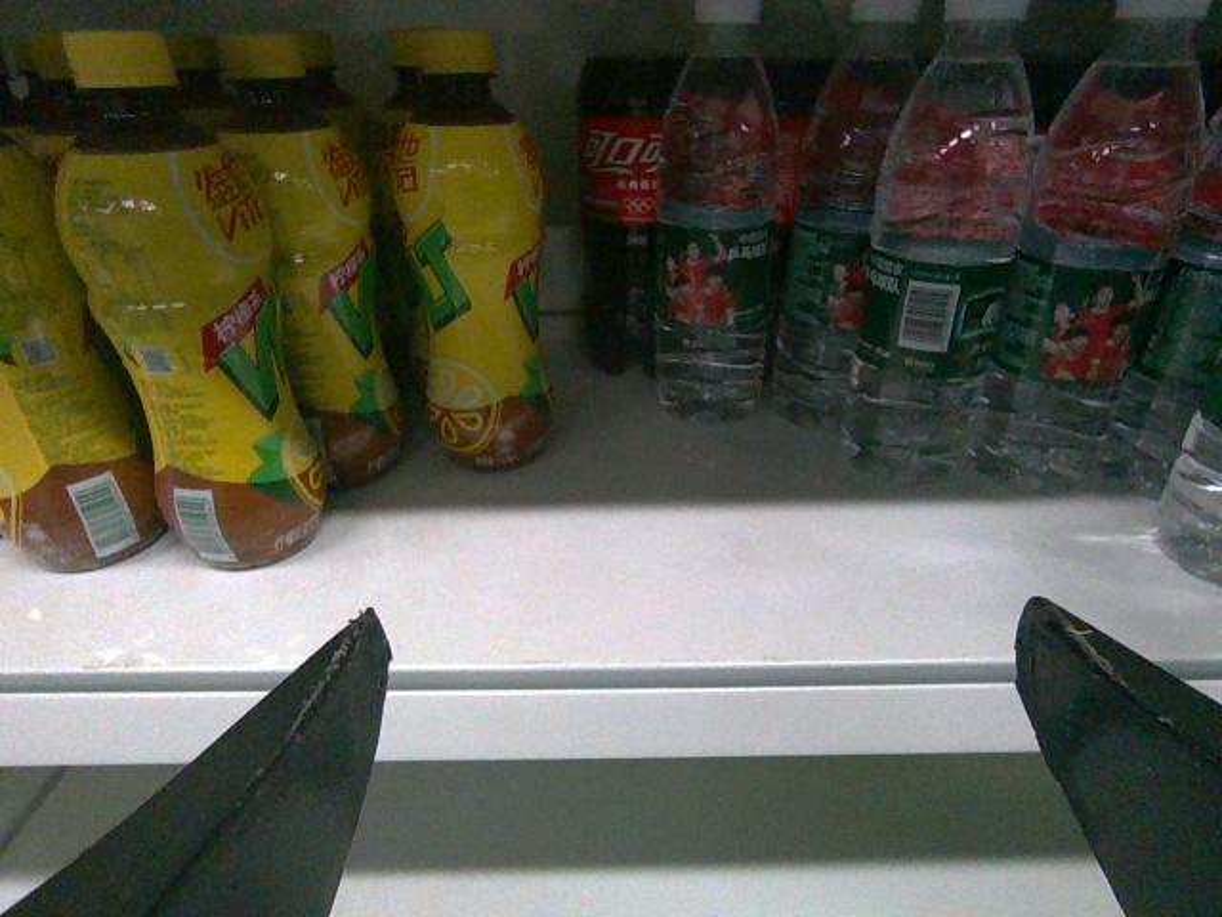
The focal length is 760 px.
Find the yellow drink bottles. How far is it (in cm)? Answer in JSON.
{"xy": [191, 342], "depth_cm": 27.4}
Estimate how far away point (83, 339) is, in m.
0.29
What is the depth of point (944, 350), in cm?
35.4
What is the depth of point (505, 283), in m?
0.35
